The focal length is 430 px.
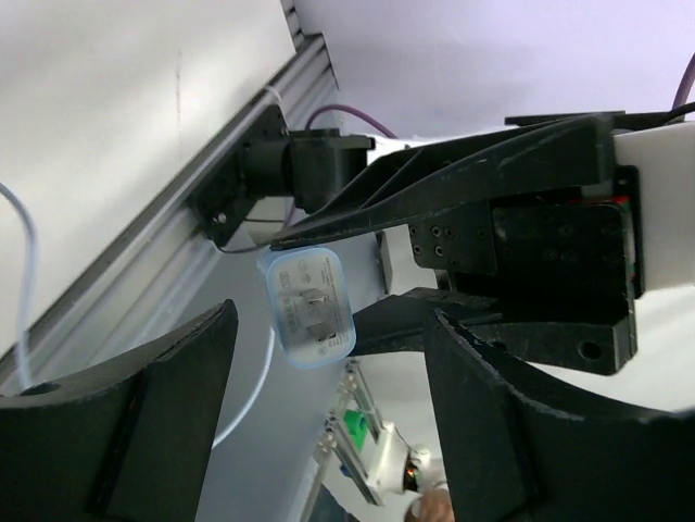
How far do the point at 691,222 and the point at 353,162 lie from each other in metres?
0.312

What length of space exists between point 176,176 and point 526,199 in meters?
0.344

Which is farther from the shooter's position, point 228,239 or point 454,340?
point 228,239

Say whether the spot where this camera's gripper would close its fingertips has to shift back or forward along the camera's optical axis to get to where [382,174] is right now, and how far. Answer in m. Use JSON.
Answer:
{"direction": "forward", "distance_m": 0.052}

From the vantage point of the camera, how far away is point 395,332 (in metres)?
0.170

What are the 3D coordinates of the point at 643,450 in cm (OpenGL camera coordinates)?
(3.1, -1.9, -4.4)

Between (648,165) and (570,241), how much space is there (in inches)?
1.35

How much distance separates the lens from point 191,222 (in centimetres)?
42.8

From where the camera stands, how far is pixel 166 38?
15.12 inches

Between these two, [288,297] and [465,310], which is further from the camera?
[465,310]

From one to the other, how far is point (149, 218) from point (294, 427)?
41.6cm

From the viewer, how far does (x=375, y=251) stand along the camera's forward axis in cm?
94.0

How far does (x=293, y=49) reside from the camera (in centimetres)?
58.5

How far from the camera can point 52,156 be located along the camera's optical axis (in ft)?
0.982

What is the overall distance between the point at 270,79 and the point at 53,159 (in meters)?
0.316

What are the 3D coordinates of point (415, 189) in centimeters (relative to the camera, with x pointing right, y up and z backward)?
(2.5, 2.7, -15.4)

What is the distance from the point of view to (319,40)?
646 millimetres

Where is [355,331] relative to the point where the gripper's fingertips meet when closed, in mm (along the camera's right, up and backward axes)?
(10, -8, -12)

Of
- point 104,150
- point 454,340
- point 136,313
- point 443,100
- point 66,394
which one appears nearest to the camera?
point 66,394

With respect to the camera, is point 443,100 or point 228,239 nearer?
point 228,239

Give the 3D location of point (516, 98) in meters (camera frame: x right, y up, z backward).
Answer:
(0.252, 0.244, -0.623)

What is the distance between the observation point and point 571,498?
0.057m

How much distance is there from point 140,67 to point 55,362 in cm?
24.9

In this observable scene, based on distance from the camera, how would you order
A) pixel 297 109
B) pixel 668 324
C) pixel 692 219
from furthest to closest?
pixel 668 324
pixel 297 109
pixel 692 219

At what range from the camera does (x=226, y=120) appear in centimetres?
46.7

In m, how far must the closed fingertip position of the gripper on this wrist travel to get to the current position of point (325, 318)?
0.005

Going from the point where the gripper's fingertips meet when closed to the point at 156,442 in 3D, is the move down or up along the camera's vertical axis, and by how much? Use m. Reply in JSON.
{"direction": "down", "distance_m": 0.020}
